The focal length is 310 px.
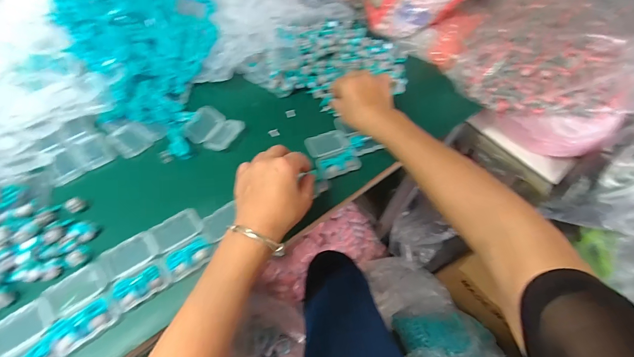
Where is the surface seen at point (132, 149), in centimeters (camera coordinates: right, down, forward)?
(-26.7, -4.2, 44.6)

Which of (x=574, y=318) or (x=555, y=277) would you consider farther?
(x=555, y=277)

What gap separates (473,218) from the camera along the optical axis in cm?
33.0

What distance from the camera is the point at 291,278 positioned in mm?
935

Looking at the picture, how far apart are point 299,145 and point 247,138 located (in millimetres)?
80

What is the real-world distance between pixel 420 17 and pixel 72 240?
0.660 metres

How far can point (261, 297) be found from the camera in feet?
2.947

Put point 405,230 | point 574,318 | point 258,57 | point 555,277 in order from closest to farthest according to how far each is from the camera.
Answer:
point 574,318 → point 555,277 → point 258,57 → point 405,230

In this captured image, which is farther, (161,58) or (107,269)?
(161,58)

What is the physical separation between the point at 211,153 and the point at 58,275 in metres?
0.224

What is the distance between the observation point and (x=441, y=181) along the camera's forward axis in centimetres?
35.4

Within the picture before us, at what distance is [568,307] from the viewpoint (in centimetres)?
23.0

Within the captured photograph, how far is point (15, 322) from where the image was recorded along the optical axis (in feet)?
1.036

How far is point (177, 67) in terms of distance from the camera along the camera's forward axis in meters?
0.496

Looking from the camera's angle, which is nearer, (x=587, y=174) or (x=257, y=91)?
(x=257, y=91)

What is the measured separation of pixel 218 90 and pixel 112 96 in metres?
0.152

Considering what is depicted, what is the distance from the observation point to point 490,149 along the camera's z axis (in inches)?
24.62

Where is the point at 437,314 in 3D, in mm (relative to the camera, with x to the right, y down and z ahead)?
(393, 444, 1009)

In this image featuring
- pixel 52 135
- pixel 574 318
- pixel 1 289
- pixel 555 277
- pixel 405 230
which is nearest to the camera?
pixel 574 318

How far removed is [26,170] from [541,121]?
78.5 cm

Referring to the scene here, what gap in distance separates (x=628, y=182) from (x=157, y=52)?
84.6 centimetres

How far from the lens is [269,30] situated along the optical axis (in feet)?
1.758

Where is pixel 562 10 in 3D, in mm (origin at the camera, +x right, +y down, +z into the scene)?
(467, -320, 589)
